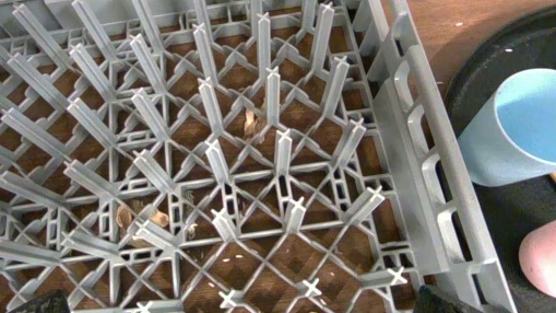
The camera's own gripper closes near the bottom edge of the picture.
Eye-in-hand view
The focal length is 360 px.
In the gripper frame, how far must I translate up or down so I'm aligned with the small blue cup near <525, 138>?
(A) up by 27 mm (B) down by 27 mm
B

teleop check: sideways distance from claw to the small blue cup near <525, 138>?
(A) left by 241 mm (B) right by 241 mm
B

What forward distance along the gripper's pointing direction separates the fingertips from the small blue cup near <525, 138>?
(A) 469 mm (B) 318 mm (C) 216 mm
C

